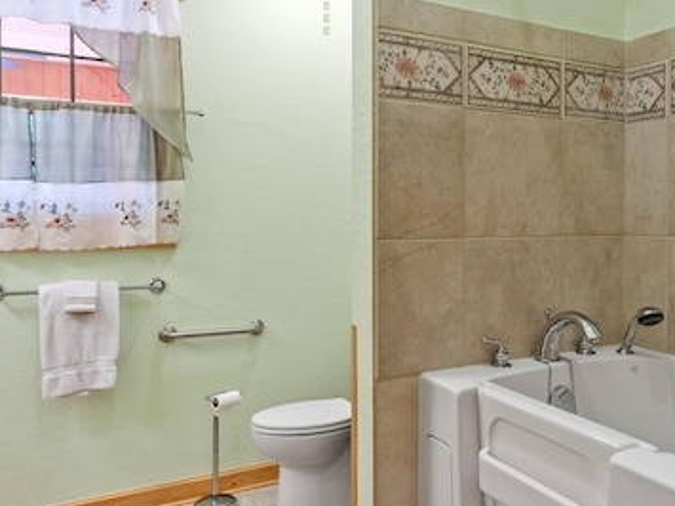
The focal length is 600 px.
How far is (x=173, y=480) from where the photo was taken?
2.82 m

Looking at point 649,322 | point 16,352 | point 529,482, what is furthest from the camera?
point 16,352

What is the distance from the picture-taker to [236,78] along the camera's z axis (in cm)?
277

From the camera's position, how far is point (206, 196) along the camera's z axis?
2769mm

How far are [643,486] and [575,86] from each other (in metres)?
1.16

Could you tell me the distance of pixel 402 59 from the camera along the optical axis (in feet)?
4.69

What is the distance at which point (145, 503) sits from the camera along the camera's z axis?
2764 millimetres

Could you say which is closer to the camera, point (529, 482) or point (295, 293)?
point (529, 482)

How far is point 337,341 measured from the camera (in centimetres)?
304

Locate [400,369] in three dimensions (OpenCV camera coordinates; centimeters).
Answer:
(16, 28, 147)

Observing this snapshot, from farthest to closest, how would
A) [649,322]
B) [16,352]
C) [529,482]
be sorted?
[16,352] → [649,322] → [529,482]

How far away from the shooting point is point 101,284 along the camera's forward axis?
8.56 ft

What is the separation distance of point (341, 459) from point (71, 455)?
42.0 inches

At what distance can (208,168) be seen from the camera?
276cm

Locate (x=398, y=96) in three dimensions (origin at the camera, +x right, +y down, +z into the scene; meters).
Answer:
(0.15, -0.38, 1.43)

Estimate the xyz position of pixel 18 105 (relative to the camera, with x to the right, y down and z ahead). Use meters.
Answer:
(-1.19, -0.57, 2.46)

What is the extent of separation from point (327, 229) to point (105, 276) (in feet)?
3.19

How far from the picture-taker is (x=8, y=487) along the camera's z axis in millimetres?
2603

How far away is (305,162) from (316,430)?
4.03 feet

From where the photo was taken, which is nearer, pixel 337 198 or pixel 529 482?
pixel 529 482

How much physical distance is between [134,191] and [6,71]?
62 centimetres

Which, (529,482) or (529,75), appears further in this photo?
(529,75)

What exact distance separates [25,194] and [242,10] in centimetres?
117
